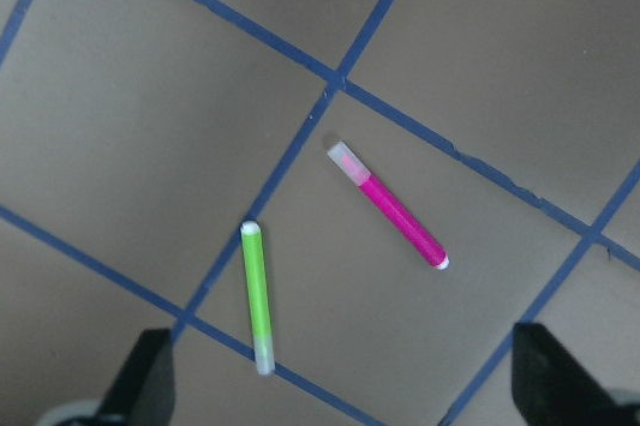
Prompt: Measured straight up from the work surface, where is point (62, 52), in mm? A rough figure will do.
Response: 0

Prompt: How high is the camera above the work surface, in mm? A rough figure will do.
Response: 433

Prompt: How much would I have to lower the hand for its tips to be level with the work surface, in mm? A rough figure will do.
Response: 287

